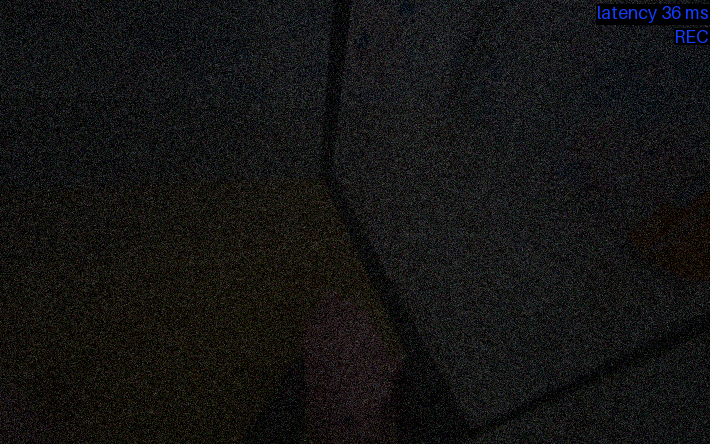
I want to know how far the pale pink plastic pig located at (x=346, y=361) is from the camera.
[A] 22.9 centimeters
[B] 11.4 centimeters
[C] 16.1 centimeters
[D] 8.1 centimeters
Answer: D
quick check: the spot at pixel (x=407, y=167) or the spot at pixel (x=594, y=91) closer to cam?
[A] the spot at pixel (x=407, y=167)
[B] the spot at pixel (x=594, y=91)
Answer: A
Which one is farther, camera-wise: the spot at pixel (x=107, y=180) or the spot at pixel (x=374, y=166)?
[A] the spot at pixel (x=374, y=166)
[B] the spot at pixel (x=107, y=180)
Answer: A
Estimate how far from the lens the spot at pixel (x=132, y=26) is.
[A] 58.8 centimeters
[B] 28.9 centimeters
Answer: B
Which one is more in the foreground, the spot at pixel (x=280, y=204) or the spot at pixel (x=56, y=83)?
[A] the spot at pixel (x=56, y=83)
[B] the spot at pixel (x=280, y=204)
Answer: B
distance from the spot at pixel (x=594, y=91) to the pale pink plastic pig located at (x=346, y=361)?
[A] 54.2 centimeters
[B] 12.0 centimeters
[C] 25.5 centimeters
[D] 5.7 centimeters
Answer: A
